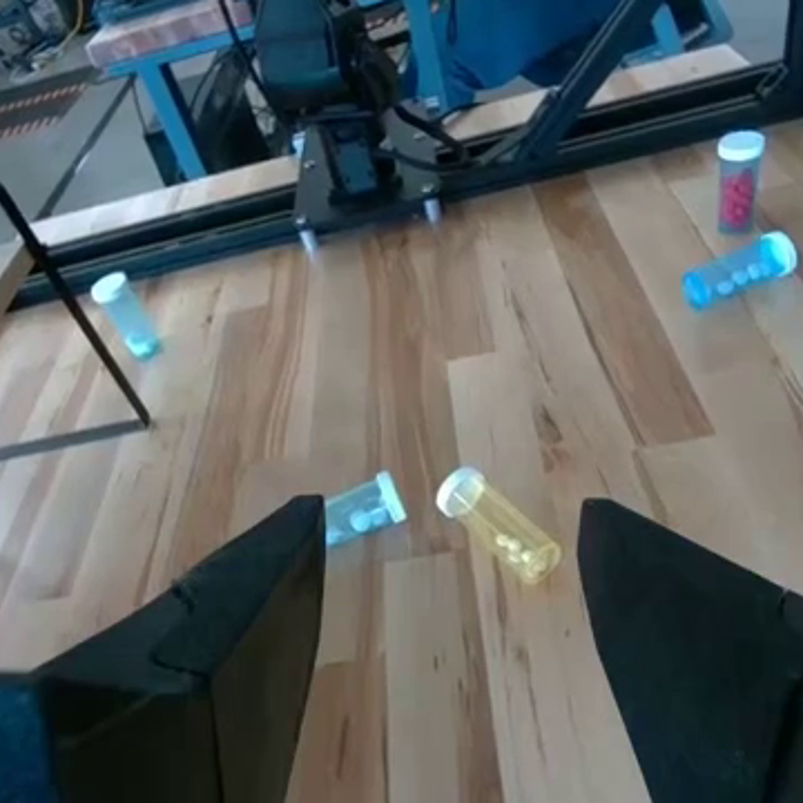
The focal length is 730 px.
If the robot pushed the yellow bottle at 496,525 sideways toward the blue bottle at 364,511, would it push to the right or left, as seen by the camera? left
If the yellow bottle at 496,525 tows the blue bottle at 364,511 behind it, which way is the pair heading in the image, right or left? right
